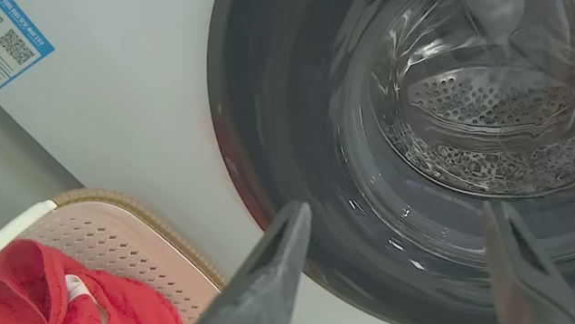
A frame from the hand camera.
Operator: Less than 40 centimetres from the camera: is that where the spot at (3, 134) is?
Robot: No.
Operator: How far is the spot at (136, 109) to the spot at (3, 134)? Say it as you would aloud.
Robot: Eighteen centimetres.
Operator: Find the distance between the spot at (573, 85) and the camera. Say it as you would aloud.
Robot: Thirty-three centimetres.
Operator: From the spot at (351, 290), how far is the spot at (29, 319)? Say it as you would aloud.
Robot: Twenty-seven centimetres.
